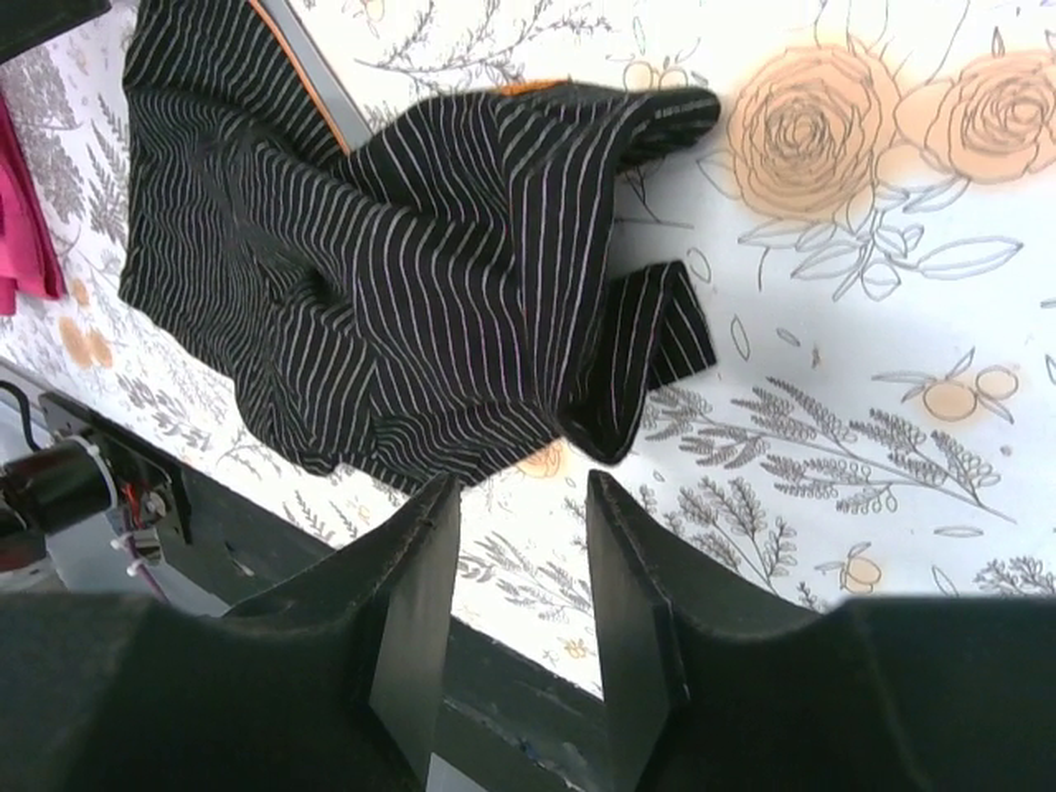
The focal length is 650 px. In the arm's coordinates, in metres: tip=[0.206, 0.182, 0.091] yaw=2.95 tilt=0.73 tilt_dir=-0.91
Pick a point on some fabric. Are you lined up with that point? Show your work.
Fabric: at (30, 271)
Where the gripper would land if lowered vertically: (574, 447)
Offset right in the picture ≈ -0.432 m
Offset up in the picture ≈ -0.011 m (as if seen from straight overhead; perspective puts the point's pixel above the landing spot)
Picture right, in the arm's axes = (cos(yaw), sin(yaw)) = (cos(2.95), sin(2.95)) = (-0.982, 0.190)
Picture up, in the arm's axes = (-sin(yaw), cos(yaw)) = (-0.190, -0.982)
Move = offset right * picture right + offset up * picture up = -0.432 * (-0.982, 0.190) + (-0.011) * (-0.190, -0.982) = (0.426, -0.071) m
Goal = tip + move = (0.206, 0.182) + (0.426, -0.071) = (0.632, 0.111) m
Length of the move = sqrt(0.426^2 + (-0.071)^2) = 0.432 m
Lined up (within 0.02 m)? 0.432 >= 0.02, so no
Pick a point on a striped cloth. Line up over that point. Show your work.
Striped cloth: at (408, 312)
Where the gripper would land if lowered vertically: (574, 447)
Offset right in the picture ≈ -0.063 m
Offset up in the picture ≈ 0.024 m
Picture right, in the arm's axes = (cos(yaw), sin(yaw)) = (cos(2.95), sin(2.95)) = (-0.982, 0.190)
Picture up, in the arm's axes = (-sin(yaw), cos(yaw)) = (-0.190, -0.982)
Move = offset right * picture right + offset up * picture up = -0.063 * (-0.982, 0.190) + 0.024 * (-0.190, -0.982) = (0.057, -0.036) m
Goal = tip + move = (0.206, 0.182) + (0.057, -0.036) = (0.263, 0.146) m
Length of the move = sqrt(0.057^2 + (-0.036)^2) = 0.067 m
Already lined up (within 0.02 m)? 0.067 >= 0.02, so no
